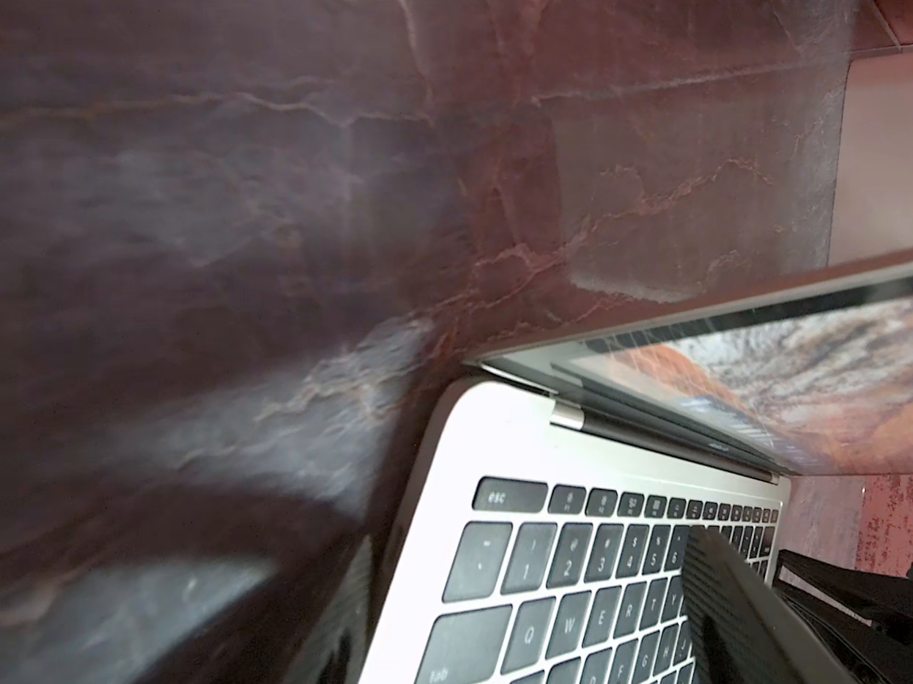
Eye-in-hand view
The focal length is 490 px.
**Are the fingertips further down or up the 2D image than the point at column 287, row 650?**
up

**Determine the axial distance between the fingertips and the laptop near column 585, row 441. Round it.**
roughly 4cm

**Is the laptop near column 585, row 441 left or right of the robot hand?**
right

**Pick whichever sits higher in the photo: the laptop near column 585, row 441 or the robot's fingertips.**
the laptop near column 585, row 441

